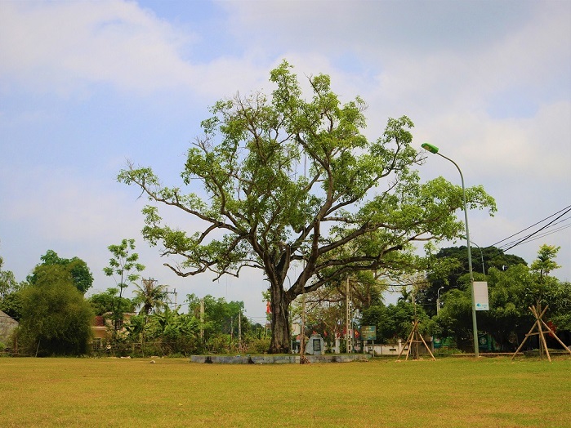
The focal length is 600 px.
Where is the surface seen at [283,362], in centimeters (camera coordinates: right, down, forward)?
(-7, 629, 2545)

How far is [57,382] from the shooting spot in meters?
13.9

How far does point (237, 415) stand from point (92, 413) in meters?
2.02

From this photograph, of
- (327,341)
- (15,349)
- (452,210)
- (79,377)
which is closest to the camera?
(79,377)

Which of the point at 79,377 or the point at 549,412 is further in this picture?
the point at 79,377

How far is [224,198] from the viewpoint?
25483 millimetres

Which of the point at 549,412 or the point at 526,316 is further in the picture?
the point at 526,316

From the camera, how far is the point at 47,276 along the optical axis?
37178 mm

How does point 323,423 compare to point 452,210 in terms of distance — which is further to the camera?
point 452,210

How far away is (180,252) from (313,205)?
6733mm

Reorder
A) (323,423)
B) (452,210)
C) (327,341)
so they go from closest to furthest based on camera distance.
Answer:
1. (323,423)
2. (452,210)
3. (327,341)

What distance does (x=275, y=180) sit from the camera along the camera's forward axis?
26406 millimetres

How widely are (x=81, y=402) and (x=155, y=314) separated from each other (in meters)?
30.7

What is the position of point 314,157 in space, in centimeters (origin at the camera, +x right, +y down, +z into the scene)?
(128, -247, 2608)

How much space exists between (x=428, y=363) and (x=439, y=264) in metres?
7.74

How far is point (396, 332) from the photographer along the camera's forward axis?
134 ft

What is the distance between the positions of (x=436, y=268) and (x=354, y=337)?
2384 cm

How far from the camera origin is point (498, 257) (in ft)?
187

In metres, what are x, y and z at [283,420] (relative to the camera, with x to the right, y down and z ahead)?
(-0.02, 2.64, 7.66)

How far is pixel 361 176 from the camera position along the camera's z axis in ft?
88.1

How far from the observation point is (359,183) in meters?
27.2

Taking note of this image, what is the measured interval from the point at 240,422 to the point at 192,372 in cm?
1117

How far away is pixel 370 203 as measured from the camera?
1090 inches
